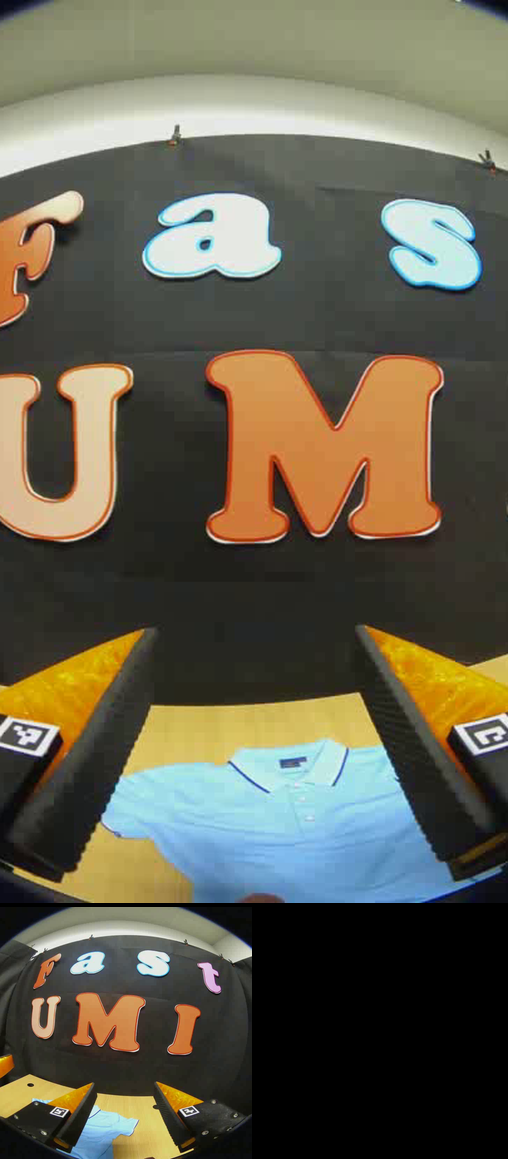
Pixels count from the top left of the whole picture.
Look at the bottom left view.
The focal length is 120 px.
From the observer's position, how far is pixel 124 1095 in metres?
0.60

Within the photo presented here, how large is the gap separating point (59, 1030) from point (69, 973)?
0.44m

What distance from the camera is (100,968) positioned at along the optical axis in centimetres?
56.7

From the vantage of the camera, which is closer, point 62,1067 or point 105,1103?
point 105,1103

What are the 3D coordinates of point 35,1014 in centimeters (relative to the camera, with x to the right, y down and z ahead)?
(-61.0, -14.4, 56.5)

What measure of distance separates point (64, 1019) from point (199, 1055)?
2.593ft

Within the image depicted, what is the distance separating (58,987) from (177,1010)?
72.4cm

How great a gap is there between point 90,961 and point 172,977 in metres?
0.53

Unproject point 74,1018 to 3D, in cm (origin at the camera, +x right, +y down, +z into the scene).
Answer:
(-27.6, -8.9, 54.8)

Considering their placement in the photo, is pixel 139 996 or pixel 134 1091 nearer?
pixel 139 996

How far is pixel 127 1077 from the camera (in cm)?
57.0

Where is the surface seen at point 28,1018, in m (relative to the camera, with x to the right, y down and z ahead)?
(-0.680, -0.125, 0.554)

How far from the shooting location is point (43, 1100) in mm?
369

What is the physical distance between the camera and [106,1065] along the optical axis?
560 millimetres

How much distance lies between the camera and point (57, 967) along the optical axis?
58.9 centimetres

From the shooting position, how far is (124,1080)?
575 millimetres

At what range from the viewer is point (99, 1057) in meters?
0.56

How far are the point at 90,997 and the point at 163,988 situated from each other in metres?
0.38

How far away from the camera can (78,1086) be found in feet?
1.93

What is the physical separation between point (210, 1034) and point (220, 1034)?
89 mm
